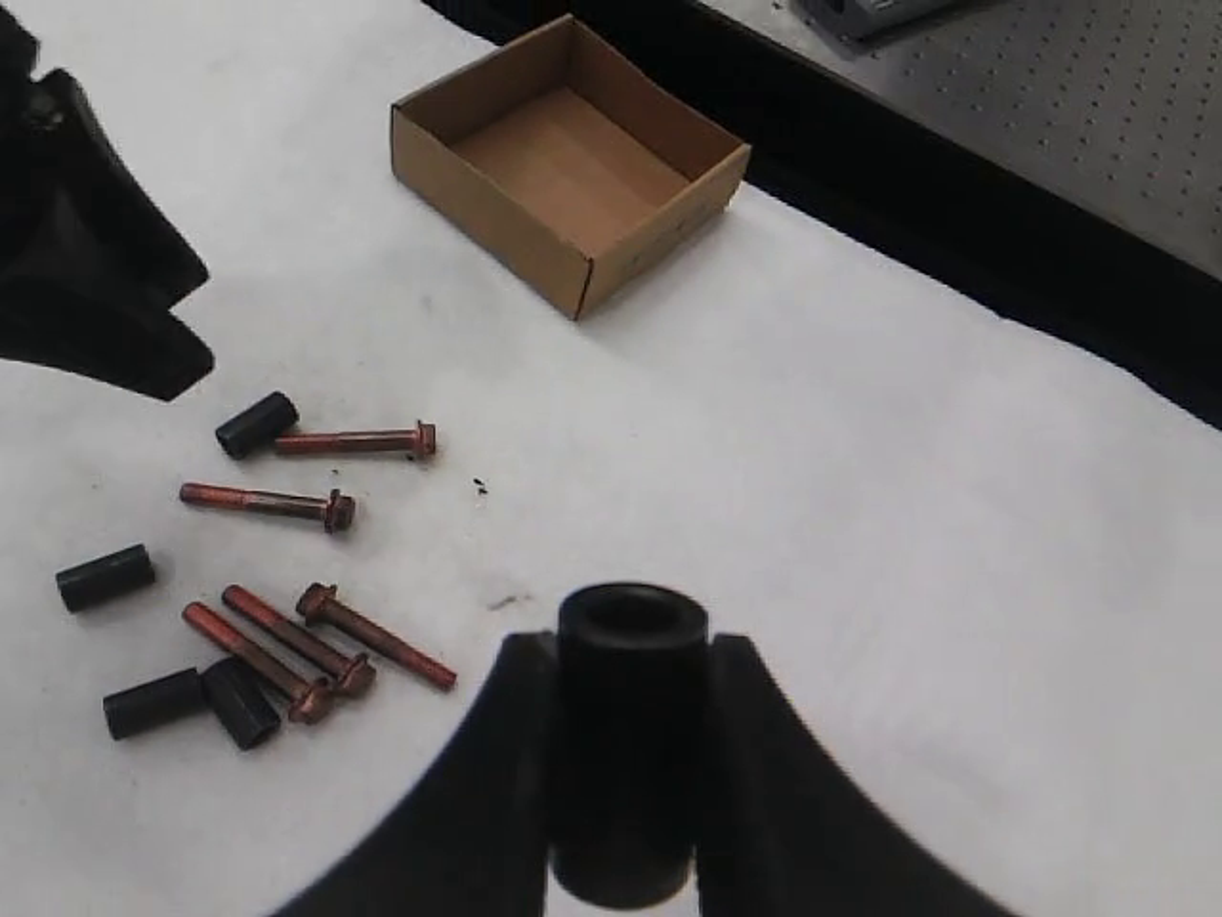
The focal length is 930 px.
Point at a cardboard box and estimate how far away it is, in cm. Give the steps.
Pixel: (487, 201)
Opposite edges: (458, 69), (678, 247)
Size in the image = √((678 - 458)² + (247 - 69)²) = 283 px
Physical size ≈ 16.0 cm
Depth = focal length × physical size / size in the image = 930 × 16.0 / 283 = 52.6 cm
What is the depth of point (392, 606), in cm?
41.5
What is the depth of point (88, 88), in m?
0.518
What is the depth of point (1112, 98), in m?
0.666
